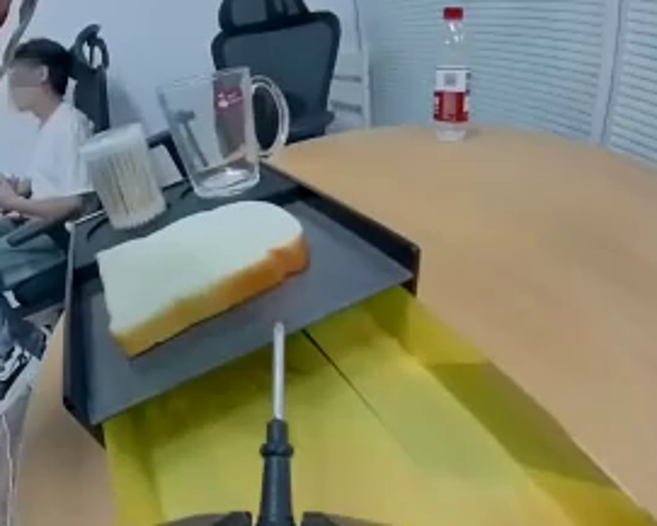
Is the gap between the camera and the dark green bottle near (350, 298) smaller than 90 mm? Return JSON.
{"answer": null}
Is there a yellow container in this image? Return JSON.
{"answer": true}
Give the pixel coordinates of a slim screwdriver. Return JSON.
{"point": [272, 507]}
